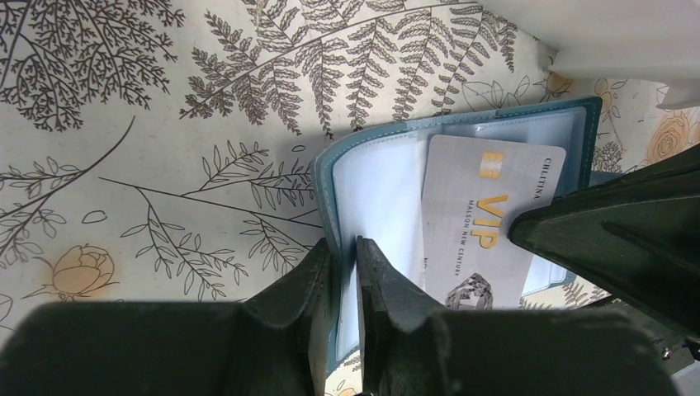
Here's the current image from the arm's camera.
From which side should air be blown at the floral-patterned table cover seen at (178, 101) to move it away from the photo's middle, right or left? right
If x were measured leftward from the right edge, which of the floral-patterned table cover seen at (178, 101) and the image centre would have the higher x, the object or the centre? the object
